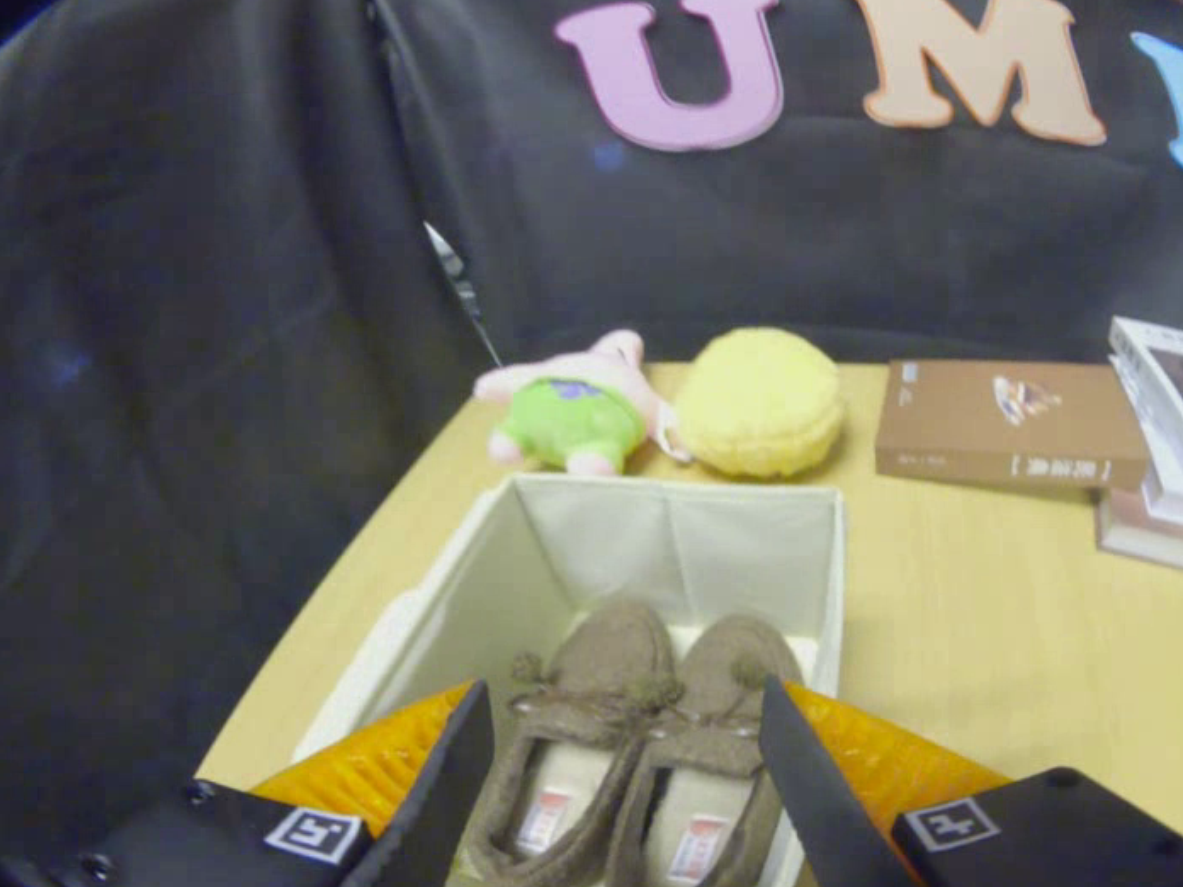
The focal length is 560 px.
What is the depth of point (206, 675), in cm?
45.3
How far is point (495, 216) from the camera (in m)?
0.795
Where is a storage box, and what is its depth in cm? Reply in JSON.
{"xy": [565, 542], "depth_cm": 35.5}
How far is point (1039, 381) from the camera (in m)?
0.469
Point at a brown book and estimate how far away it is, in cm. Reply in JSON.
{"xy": [988, 423], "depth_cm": 44.7}
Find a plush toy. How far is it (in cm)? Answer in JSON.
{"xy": [588, 406], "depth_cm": 51.5}
